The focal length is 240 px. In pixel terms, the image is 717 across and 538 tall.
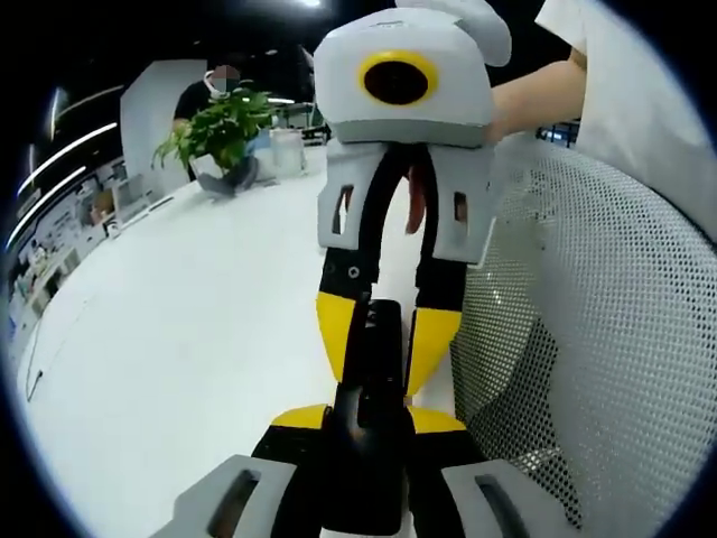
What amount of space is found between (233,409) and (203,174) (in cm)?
54.6

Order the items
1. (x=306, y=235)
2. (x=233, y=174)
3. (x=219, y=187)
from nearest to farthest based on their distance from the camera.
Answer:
(x=306, y=235) < (x=219, y=187) < (x=233, y=174)

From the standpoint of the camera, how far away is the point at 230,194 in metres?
0.475

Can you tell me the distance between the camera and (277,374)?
140 millimetres

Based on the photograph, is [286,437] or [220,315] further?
[220,315]

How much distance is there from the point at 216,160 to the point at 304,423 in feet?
2.240

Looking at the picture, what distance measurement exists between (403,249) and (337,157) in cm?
16.8

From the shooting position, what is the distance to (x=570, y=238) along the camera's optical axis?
0.387ft

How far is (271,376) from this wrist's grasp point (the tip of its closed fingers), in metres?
0.065

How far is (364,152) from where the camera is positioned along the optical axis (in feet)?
0.321

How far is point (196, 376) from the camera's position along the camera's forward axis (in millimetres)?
131

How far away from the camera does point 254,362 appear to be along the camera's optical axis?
0.477ft

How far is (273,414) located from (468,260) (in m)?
0.133

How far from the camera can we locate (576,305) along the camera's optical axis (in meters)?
0.108

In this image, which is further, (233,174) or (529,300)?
(233,174)

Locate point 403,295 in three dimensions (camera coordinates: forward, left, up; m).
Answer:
(0.200, -0.026, -0.003)

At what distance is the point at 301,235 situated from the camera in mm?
287

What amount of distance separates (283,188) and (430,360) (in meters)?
0.514

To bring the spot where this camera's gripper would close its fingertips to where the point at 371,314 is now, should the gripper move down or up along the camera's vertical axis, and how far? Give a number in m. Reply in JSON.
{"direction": "up", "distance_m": 0.036}

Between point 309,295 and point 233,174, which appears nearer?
point 309,295

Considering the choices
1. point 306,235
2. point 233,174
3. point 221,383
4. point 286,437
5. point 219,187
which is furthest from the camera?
point 233,174

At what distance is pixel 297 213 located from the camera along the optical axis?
1.142 ft

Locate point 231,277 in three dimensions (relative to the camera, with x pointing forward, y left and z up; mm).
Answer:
(221, 151, 16)

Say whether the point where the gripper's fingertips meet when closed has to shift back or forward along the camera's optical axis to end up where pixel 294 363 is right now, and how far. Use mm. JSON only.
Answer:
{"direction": "forward", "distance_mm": 23}

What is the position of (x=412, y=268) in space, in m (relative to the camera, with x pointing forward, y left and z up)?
(0.231, -0.039, 0.023)

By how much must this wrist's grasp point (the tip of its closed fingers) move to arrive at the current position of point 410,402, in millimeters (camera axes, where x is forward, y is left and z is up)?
(1, -24, -14)

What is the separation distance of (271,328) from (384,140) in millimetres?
150
